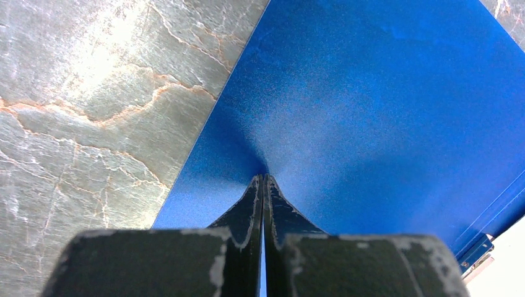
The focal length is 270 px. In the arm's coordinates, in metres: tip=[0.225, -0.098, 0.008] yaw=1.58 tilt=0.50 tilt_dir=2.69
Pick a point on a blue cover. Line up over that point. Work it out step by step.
Blue cover: pixel (371, 105)
Going straight down, the gripper lands at: (262, 180)
Error right in the picture ~ 0.061 m
Error up in the picture ~ 0.039 m
Picture right, in the arm's axes = (cos(yaw), sin(yaw)) = (cos(1.58), sin(1.58)) = (-0.009, 1.000)
Picture up, in the arm's axes = (-sin(yaw), cos(yaw)) = (-1.000, -0.009)
Move = error right * picture right + error up * picture up = 0.061 * (-0.009, 1.000) + 0.039 * (-1.000, -0.009) = (-0.040, 0.061) m
New position = tip + move = (0.225, -0.098) + (-0.040, 0.061) = (0.185, -0.037) m
Length of the move = sqrt((-0.040)**2 + 0.061**2) = 0.073 m
Already lined up (within 0.02 m)? 0.073 >= 0.02, so no
